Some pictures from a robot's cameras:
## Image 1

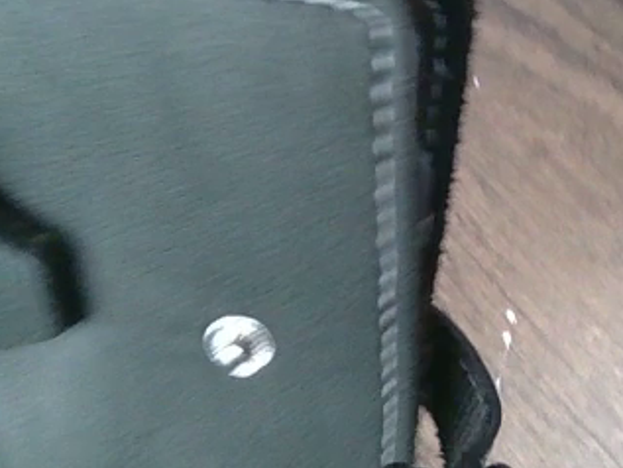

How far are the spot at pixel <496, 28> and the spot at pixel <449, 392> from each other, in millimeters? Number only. 207
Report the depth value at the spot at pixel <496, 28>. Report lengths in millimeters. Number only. 287
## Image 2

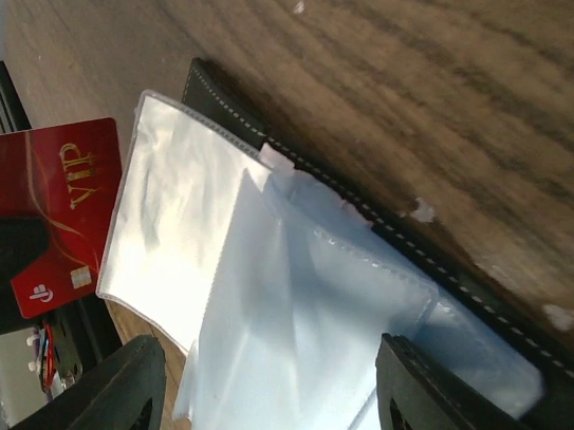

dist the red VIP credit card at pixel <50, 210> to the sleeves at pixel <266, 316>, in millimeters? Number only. 110
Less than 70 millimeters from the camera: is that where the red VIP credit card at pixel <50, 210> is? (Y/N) N
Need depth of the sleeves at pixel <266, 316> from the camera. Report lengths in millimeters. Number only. 114
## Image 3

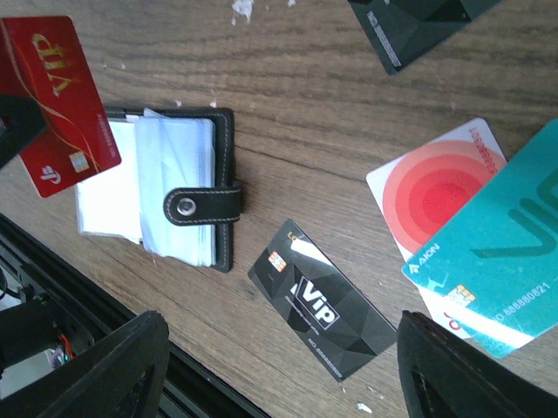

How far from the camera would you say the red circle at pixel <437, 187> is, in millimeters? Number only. 146
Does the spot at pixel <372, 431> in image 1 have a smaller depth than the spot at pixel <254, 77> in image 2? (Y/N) Y
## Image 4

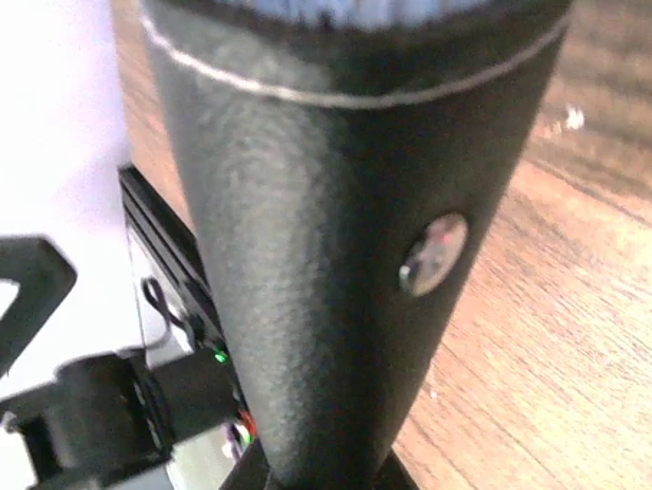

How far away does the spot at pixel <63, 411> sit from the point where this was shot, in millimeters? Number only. 350
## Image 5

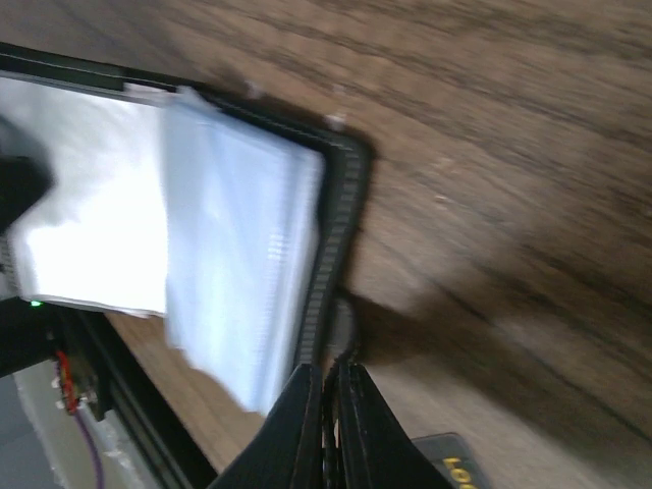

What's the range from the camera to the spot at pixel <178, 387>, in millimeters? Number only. 220
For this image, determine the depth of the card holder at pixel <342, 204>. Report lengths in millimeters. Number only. 103
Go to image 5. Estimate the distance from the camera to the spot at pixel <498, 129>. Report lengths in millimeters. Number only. 77
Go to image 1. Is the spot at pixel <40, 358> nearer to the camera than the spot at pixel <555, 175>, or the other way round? spot at pixel <40, 358>
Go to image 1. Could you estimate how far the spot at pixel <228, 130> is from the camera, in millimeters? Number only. 98
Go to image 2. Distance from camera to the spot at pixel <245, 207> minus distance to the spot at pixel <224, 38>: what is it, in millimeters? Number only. -27
